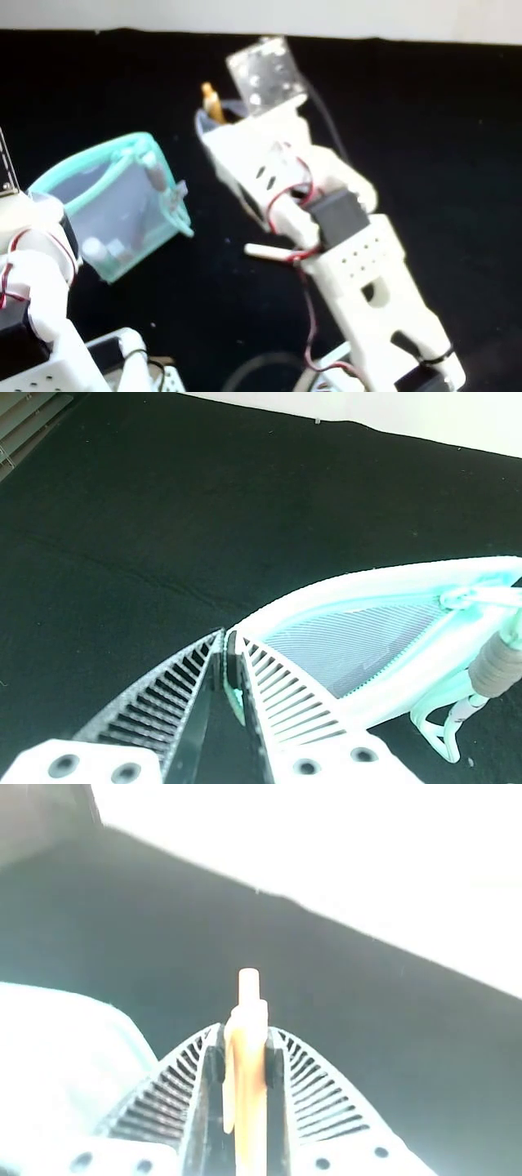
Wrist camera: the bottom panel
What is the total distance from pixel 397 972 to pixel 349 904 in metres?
0.104

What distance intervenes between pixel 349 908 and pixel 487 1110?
0.261m

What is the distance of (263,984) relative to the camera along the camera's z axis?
459 millimetres

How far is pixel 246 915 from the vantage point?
1.777 feet

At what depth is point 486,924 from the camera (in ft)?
1.251

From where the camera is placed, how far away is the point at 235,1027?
4.91 inches

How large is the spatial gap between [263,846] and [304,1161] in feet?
1.437

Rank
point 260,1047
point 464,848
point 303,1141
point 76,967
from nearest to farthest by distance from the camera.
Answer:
point 303,1141, point 260,1047, point 464,848, point 76,967

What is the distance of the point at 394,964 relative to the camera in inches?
18.82

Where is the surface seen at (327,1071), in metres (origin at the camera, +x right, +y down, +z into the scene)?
(0.019, 0.027, 0.105)

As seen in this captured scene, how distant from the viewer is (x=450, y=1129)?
0.341 metres

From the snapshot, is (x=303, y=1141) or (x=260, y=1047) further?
(x=260, y=1047)

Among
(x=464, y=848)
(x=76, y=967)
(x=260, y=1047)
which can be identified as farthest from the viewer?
(x=76, y=967)

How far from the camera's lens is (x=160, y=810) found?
1.743 feet

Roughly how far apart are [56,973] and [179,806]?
27.1cm

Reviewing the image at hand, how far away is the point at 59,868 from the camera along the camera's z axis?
24.18 inches

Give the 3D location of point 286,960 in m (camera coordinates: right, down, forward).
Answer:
(0.037, -0.019, 0.485)

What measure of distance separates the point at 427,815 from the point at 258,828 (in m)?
0.196

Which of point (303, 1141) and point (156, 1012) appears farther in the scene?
point (156, 1012)

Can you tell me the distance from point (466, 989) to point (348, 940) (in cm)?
15.5

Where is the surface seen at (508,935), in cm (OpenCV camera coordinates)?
(25.3, -4.0, 37.7)

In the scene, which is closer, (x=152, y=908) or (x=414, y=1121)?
(x=414, y=1121)

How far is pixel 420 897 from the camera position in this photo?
1.310ft
